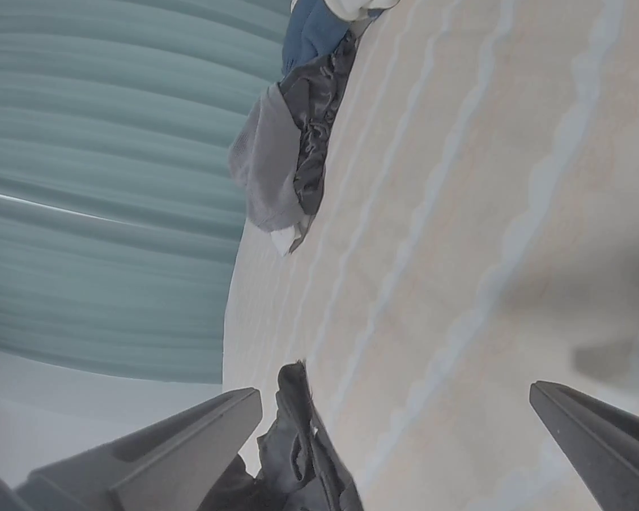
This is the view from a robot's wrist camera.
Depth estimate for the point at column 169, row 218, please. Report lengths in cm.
about 174.0 cm

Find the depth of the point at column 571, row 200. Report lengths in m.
about 0.091 m

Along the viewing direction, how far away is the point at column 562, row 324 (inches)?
about 3.5 in

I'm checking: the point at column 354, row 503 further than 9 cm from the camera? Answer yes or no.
yes

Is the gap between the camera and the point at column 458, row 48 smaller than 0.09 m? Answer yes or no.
no

